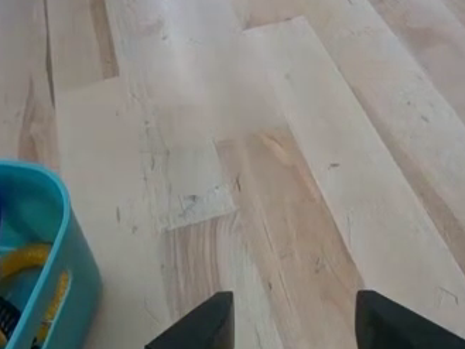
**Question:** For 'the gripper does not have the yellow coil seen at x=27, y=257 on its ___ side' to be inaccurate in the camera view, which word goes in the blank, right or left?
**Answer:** Left

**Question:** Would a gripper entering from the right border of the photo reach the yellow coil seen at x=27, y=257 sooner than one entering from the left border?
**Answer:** No

